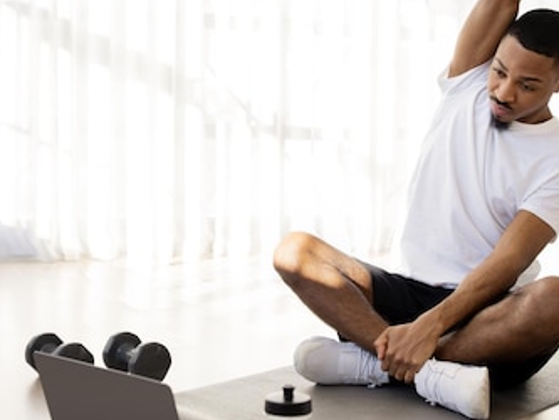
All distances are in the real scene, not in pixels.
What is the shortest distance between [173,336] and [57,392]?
1.11 m

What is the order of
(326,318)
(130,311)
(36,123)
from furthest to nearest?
(36,123) > (130,311) > (326,318)

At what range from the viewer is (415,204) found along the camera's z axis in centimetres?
215

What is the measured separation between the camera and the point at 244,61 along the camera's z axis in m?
4.29

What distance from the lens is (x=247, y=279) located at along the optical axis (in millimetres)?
3679

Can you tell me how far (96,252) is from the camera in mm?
4031

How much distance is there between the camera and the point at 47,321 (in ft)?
9.22

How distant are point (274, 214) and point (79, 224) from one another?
809 millimetres

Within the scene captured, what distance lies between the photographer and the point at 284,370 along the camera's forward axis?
7.56 ft

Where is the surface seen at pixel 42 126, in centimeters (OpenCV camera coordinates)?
(-88, -31, 394)

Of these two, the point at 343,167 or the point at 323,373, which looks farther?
the point at 343,167

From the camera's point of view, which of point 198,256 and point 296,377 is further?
point 198,256

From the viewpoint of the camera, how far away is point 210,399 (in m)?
2.02

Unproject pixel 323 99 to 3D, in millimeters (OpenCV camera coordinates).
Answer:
(186, -468, 4465)

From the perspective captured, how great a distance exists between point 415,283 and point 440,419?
0.33 m

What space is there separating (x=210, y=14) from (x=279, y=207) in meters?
0.83

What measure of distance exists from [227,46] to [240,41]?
6 centimetres

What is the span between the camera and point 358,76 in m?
4.50

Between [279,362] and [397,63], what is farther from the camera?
[397,63]

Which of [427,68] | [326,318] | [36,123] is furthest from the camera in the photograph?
[427,68]

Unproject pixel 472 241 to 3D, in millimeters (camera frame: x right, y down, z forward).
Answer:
(385, 62, 2088)

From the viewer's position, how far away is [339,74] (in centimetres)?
448

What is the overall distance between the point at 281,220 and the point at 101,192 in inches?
30.6
